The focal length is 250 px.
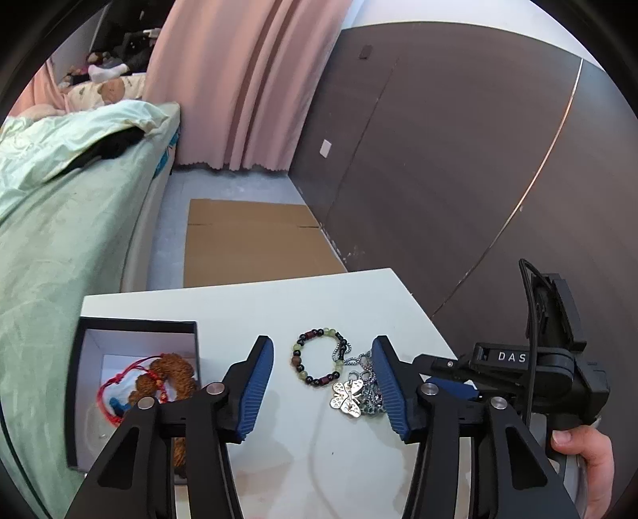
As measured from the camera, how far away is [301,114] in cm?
129.9

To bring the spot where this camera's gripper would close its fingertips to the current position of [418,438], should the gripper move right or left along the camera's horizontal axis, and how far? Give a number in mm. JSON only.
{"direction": "right", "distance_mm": 31}

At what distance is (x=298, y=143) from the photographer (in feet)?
4.920

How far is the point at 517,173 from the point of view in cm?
42.9

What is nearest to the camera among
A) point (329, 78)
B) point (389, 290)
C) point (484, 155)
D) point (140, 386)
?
point (140, 386)

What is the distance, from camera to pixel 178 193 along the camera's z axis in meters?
1.116

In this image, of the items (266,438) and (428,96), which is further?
(428,96)

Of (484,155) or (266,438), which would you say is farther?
(484,155)

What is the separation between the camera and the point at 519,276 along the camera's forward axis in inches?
18.06

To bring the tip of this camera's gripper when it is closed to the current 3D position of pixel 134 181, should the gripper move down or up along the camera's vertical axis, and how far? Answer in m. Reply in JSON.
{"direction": "up", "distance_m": 0.249}

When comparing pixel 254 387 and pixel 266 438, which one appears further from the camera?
pixel 266 438

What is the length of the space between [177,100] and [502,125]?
1527 millimetres

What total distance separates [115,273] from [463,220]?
0.814 metres

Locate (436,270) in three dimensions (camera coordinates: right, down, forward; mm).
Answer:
(352, -23, 689)

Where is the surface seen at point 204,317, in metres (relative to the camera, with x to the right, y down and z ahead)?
(-0.118, 0.040, 0.228)

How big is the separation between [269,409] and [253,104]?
148.6cm

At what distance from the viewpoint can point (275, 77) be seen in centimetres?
104.1

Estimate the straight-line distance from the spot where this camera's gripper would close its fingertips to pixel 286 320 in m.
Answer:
0.138

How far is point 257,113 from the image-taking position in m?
1.179

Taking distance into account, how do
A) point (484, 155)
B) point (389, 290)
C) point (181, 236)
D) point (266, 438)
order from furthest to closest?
point (181, 236) > point (484, 155) > point (389, 290) > point (266, 438)

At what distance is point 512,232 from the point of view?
0.468 m

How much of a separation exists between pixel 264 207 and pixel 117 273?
1025 mm

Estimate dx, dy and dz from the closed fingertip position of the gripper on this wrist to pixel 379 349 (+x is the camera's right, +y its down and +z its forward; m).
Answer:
(0.026, -0.003, -0.026)

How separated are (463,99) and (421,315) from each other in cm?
69.2

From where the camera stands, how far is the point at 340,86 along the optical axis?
1.049 m

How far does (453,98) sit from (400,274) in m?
0.643

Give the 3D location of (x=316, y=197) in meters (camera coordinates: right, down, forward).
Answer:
(-0.023, -0.447, 1.320)
